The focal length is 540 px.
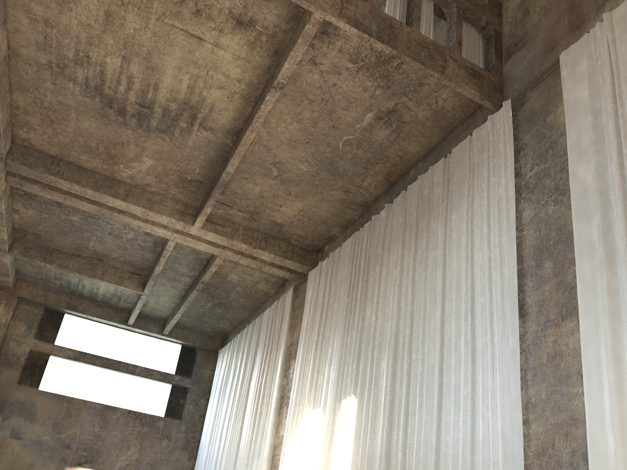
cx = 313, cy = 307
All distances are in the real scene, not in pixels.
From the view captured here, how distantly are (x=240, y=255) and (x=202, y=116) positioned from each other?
4792mm

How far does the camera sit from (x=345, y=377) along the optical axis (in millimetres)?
11252

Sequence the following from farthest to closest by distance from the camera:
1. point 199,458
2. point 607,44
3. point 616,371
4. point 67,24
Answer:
point 199,458 > point 67,24 > point 607,44 > point 616,371

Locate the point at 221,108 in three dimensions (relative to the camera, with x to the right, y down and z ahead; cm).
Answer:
(-184, -403, 1084)

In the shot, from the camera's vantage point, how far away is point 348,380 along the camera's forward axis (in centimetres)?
1119

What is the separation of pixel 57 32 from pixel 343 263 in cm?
748

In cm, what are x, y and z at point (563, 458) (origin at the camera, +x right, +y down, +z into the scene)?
(284, 172, 612)

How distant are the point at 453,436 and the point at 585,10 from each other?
6.63 metres

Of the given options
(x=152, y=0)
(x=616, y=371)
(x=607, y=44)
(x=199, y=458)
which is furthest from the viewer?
(x=199, y=458)

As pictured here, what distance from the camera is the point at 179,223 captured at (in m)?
14.0

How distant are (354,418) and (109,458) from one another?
1323 centimetres

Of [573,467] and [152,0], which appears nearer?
[573,467]

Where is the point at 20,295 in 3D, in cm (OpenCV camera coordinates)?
(-1102, -45, 2024)

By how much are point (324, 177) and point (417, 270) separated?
3.83 m

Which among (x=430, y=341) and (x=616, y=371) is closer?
(x=616, y=371)

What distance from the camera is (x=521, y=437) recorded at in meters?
6.59

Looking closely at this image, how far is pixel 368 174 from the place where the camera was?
39.8 feet

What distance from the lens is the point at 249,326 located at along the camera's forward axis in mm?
19476

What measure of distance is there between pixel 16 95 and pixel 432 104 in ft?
28.1

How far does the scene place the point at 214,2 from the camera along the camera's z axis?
8.73 metres

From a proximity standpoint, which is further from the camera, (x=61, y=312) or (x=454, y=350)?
(x=61, y=312)

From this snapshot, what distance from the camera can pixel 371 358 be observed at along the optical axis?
413 inches

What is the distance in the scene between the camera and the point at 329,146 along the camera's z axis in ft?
37.6
